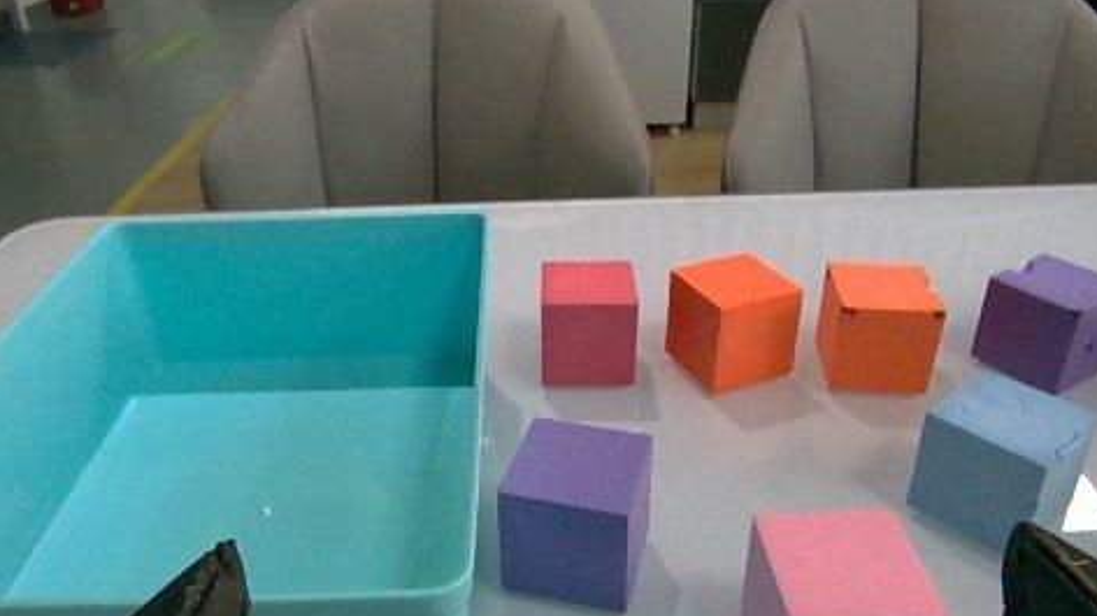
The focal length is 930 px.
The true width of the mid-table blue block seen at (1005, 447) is 7.3 cm.
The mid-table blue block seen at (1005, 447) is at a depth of 42.4 cm.
